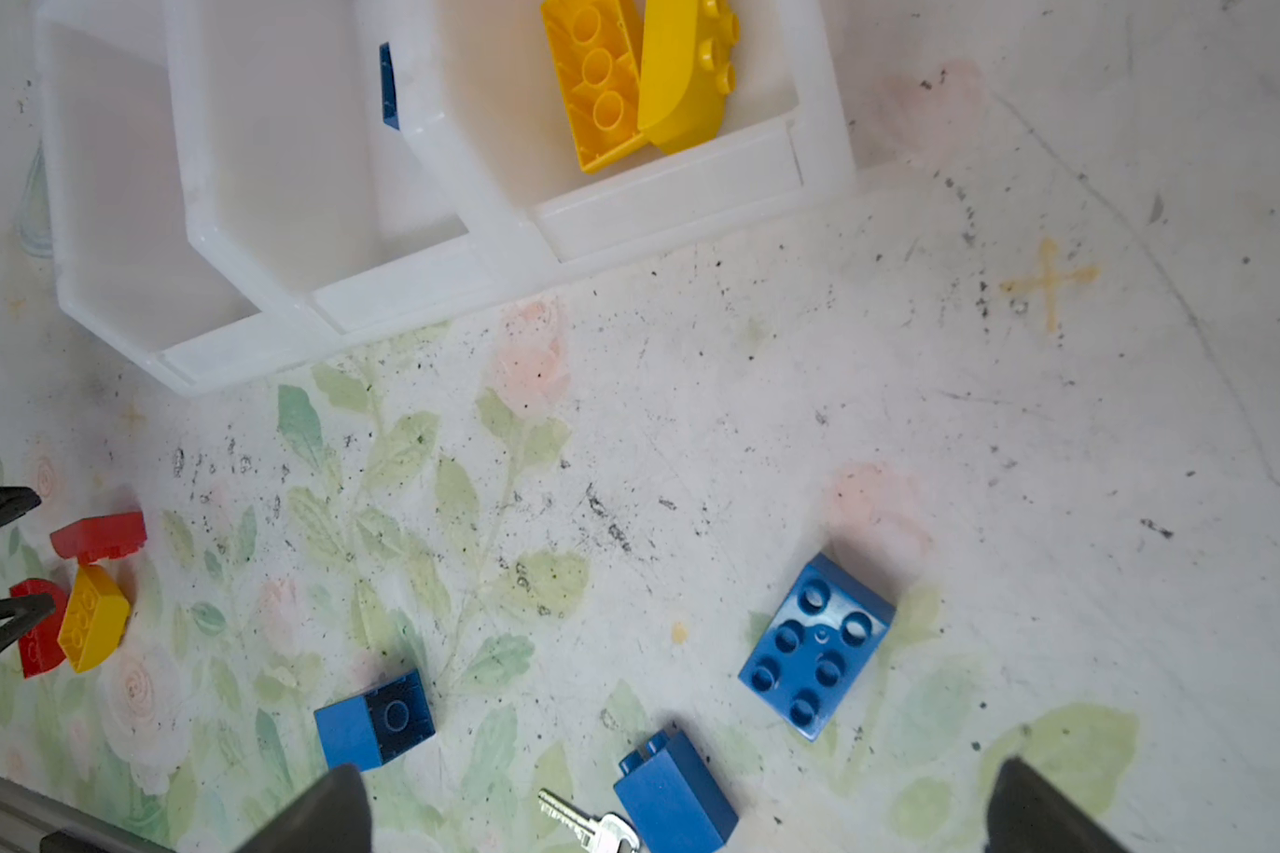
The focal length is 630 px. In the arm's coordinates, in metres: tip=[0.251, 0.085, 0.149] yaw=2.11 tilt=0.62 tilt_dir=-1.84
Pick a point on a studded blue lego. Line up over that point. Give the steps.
Studded blue lego: pixel (827, 629)
Where the gripper would land: (846, 587)
Offset right in the picture ~ -0.005 m
Offset up in the picture ~ -0.013 m
Picture right, in the arm's axes = (cos(yaw), sin(yaw)) = (cos(2.11), sin(2.11)) = (-0.513, 0.858)
Picture up, in the arm's axes = (-sin(yaw), cos(yaw)) = (-0.858, -0.513)
Move = offset right * picture right + offset up * picture up = -0.005 * (-0.513, 0.858) + (-0.013) * (-0.858, -0.513) = (0.014, 0.002) m
Goal = tip + move = (0.251, 0.085) + (0.014, 0.002) = (0.265, 0.087) m
Distance to move = sqrt(0.014**2 + 0.002**2) = 0.014 m
Lined up already (within 0.02 m)? 0.014 < 0.02, so yes
